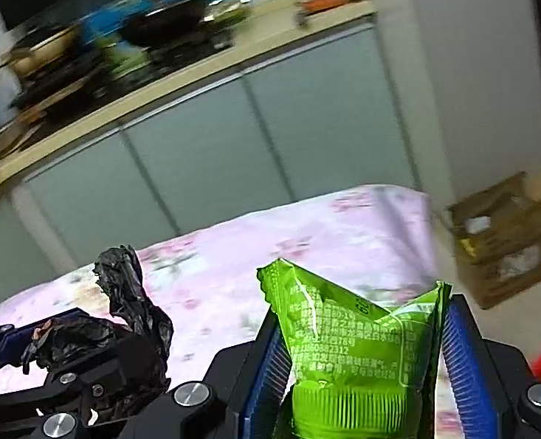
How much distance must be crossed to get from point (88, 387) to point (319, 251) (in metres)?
0.329

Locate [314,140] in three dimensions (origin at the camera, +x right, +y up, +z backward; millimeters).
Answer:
(122, 226, -1290)

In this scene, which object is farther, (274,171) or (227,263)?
(274,171)

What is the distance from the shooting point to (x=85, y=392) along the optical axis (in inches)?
6.46

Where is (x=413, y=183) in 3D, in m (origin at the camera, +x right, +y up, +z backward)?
(0.457, 0.116, -1.408)

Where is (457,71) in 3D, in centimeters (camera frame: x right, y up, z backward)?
(42.2, 34.5, -94.4)

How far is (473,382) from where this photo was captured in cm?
7.9

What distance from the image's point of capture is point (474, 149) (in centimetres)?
105.2

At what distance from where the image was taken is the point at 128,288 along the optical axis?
0.218 meters

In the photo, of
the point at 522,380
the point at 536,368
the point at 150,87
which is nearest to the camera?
the point at 522,380

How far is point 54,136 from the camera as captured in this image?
1.192 metres

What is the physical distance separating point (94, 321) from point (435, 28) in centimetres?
94.3

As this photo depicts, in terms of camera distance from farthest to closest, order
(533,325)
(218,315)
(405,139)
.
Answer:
1. (405,139)
2. (533,325)
3. (218,315)

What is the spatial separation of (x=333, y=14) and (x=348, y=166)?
45.5 centimetres

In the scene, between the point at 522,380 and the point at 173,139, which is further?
the point at 173,139

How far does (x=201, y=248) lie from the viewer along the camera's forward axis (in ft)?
1.822

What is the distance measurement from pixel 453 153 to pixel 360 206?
66.2 cm

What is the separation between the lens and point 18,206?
127.2cm

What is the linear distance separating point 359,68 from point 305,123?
215 mm

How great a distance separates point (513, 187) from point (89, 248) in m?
1.274

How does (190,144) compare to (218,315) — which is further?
(190,144)

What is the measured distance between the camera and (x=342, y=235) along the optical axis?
0.477 m

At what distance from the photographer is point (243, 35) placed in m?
1.301
